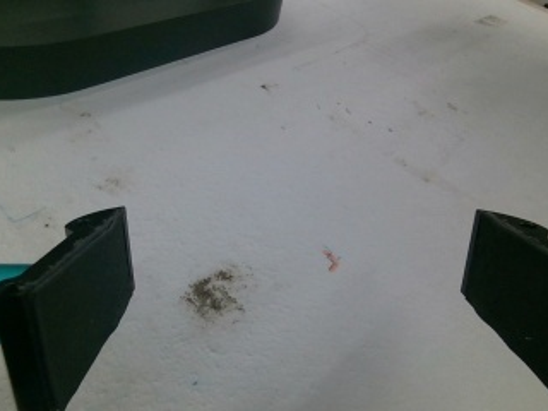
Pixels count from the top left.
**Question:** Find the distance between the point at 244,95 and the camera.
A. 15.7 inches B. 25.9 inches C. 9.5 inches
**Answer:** C

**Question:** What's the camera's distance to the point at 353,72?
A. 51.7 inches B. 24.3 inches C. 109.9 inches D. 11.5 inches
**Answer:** D

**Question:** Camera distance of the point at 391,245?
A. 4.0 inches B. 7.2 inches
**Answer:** B

